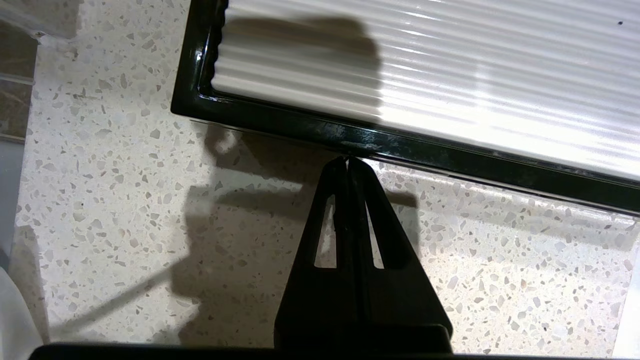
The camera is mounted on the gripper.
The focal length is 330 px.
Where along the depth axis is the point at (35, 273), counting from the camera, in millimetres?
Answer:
approximately 160 millimetres
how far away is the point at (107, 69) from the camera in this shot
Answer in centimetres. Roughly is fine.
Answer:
approximately 16 centimetres
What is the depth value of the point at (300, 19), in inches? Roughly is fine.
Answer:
approximately 4 inches
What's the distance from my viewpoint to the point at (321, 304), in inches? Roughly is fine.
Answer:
approximately 3 inches
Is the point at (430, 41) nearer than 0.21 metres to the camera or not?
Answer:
yes
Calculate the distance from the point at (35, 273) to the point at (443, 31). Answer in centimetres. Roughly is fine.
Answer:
approximately 21 centimetres
